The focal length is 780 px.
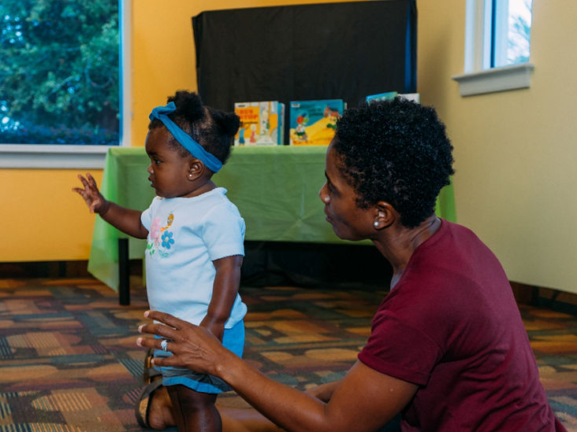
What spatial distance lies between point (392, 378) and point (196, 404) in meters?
0.61

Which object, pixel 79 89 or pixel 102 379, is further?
pixel 79 89

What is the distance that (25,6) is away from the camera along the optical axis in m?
4.52

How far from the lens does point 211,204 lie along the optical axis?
5.12 ft

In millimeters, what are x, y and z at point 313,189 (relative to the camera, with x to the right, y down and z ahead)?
(100, -108, 3153)

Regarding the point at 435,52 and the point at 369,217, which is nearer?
the point at 369,217

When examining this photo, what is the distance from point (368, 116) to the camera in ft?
3.36

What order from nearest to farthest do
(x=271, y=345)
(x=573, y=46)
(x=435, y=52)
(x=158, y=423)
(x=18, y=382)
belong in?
(x=158, y=423)
(x=18, y=382)
(x=271, y=345)
(x=573, y=46)
(x=435, y=52)

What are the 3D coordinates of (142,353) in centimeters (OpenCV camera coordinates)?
(-49, 46, 260)

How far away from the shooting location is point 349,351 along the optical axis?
106 inches

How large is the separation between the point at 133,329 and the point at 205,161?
1604mm

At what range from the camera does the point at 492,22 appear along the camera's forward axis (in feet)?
12.9

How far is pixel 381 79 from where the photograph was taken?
4.07 metres

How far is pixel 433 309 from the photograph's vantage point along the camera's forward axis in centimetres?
95

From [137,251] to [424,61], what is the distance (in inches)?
80.4

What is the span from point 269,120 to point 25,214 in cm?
174

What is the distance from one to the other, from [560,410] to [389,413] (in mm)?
1210

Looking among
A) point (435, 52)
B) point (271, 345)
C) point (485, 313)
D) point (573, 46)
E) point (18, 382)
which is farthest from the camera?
point (435, 52)

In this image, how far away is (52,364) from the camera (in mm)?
2419

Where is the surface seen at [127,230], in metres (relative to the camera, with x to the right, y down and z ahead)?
(-0.37, 0.03, 1.80)

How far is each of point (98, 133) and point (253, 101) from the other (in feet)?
3.50

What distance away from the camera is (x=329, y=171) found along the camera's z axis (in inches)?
42.1

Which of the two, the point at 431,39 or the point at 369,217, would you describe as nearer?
the point at 369,217
